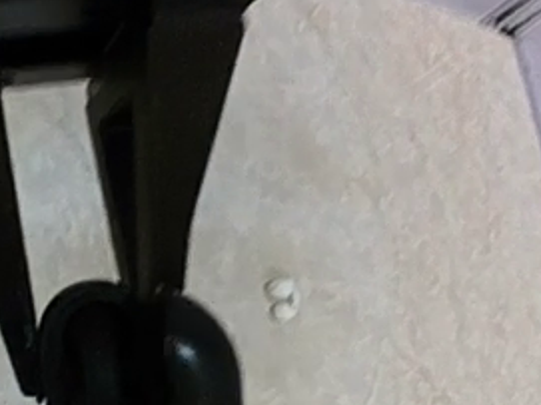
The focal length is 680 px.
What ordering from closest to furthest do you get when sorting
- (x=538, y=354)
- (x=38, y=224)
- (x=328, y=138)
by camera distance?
(x=38, y=224) → (x=328, y=138) → (x=538, y=354)

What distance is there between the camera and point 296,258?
1.540 ft

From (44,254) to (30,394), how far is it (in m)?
0.26

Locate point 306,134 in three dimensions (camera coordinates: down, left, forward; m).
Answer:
(-0.051, -0.028, 0.516)

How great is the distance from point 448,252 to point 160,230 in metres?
0.46

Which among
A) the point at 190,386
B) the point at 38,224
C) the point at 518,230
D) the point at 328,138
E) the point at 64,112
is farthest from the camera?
the point at 518,230

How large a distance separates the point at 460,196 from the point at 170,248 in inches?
19.31

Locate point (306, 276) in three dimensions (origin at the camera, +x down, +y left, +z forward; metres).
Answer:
(0.050, -0.025, 0.469)

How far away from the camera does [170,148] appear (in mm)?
131

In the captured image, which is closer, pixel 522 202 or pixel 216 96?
pixel 216 96

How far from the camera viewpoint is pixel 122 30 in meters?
0.13

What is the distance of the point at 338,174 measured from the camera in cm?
51.9

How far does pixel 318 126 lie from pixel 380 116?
72mm

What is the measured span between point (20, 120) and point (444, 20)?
1.517 feet

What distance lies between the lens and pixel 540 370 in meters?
0.57

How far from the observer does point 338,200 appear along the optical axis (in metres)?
0.51

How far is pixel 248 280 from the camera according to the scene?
443 millimetres

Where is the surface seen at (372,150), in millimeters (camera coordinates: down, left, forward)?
(-42, -83, 549)

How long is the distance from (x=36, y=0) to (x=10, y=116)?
307mm

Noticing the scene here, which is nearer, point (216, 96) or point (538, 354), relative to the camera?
point (216, 96)

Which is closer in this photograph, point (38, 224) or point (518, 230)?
point (38, 224)

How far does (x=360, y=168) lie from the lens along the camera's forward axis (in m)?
0.53

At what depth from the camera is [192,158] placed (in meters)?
0.13
